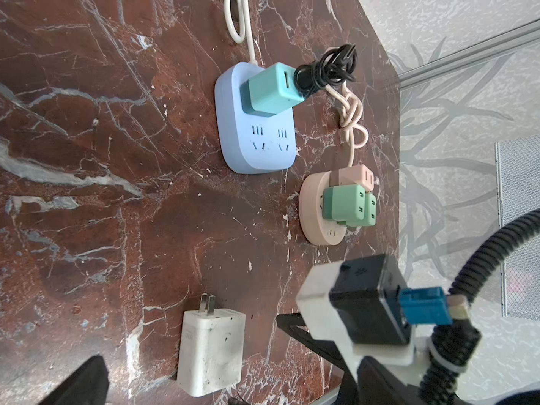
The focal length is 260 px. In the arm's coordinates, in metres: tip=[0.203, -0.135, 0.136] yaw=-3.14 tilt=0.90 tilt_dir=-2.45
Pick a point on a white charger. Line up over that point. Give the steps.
White charger: at (213, 328)
Going straight down, the gripper lands at: (108, 310)
Offset right in the image ≈ 0.072 m
Offset up in the image ≈ -0.020 m
Image right, in the arm's axes = (cos(yaw), sin(yaw)) = (cos(-3.14), sin(-3.14)) = (-1.000, -0.002)
Image up, in the arm's axes = (-sin(yaw), cos(yaw)) = (0.002, -1.000)
Move = offset right × image right + offset up × image up = 0.072 × (-1.000, -0.002) + (-0.020) × (0.002, -1.000) = (-0.072, 0.020) m
Target = tip + move = (0.203, -0.135) + (-0.072, 0.020) = (0.131, -0.115) m
Distance to move = √((-0.072)² + 0.020²) = 0.075 m
Already lined up (within 0.02 m)? 0.075 ≥ 0.02, so no
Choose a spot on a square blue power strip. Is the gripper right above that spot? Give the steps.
Square blue power strip: at (256, 138)
Going straight down, the gripper lands at: (108, 310)
Offset right in the image ≈ 0.123 m
Offset up in the image ≈ 0.143 m
Image right, in the arm's axes = (cos(yaw), sin(yaw)) = (cos(-3.14), sin(-3.14)) = (-1.000, -0.002)
Image up, in the arm's axes = (-sin(yaw), cos(yaw)) = (0.002, -1.000)
Move = offset right × image right + offset up × image up = 0.123 × (-1.000, -0.002) + 0.143 × (0.002, -1.000) = (-0.123, -0.143) m
Target = tip + move = (0.203, -0.135) + (-0.123, -0.143) = (0.080, -0.278) m
Distance to move = √((-0.123)² + (-0.143)²) = 0.189 m
Lined up (within 0.02 m)? 0.189 ≥ 0.02, so no
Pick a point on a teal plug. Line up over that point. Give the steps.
Teal plug: at (274, 93)
Going straight down, the gripper lands at: (108, 310)
Offset right in the image ≈ 0.102 m
Offset up in the image ≈ 0.162 m
Image right, in the arm's axes = (cos(yaw), sin(yaw)) = (cos(-3.14), sin(-3.14)) = (-1.000, -0.002)
Image up, in the arm's axes = (-sin(yaw), cos(yaw)) = (0.002, -1.000)
Move = offset right × image right + offset up × image up = 0.102 × (-1.000, -0.002) + 0.162 × (0.002, -1.000) = (-0.102, -0.162) m
Target = tip + move = (0.203, -0.135) + (-0.102, -0.162) = (0.101, -0.297) m
Distance to move = √((-0.102)² + (-0.162)²) = 0.191 m
Already lined up (within 0.02 m)? 0.191 ≥ 0.02, so no
